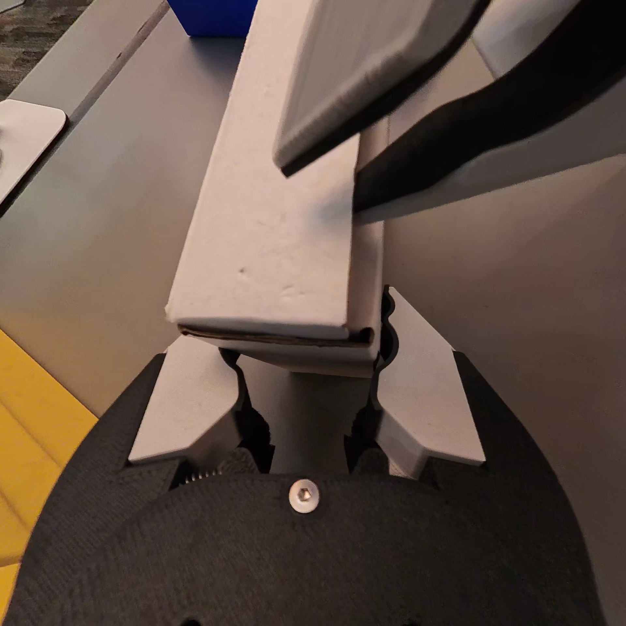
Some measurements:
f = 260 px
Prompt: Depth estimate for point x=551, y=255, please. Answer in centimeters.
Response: 15.4 centimeters from the camera.

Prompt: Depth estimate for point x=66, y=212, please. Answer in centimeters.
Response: 26.0 centimeters from the camera.

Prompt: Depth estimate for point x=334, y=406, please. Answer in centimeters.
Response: 15.4 centimeters from the camera.

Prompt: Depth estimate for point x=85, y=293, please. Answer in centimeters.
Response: 22.2 centimeters from the camera.

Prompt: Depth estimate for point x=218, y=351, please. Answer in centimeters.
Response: 9.1 centimeters from the camera.

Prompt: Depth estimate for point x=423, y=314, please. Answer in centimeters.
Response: 15.9 centimeters from the camera.

